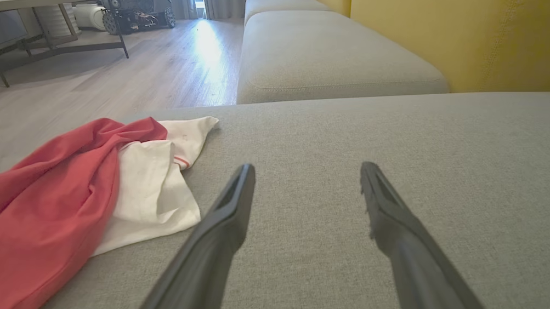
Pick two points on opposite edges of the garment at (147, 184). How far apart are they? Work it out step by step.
Actual size ≈ 6.9 cm
Endpoints: (120, 177), (193, 196)
Size in the image = √((193 - 120)² + (196 - 177)²) = 75 px
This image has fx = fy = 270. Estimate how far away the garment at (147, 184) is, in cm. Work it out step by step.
Distance = focal length · actual size / size in the image = 270 · 6.9 / 75 = 24.8 cm
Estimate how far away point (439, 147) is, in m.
0.337
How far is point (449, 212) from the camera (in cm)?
25.6
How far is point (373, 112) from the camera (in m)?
0.427
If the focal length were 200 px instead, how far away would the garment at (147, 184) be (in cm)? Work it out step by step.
Distance = focal length · actual size / size in the image = 200 · 6.9 / 75 = 18.4 cm
